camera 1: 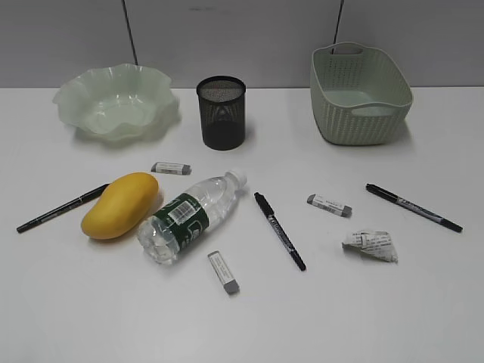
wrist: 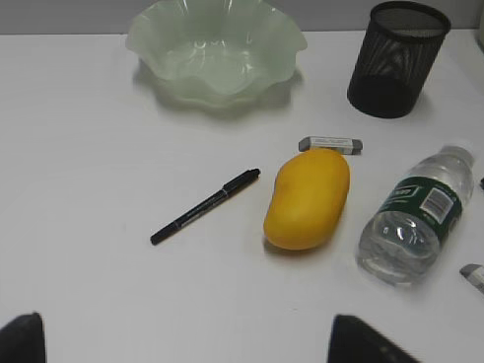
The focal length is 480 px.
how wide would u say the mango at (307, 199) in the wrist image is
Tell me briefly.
Somewhere near 6.2 cm.

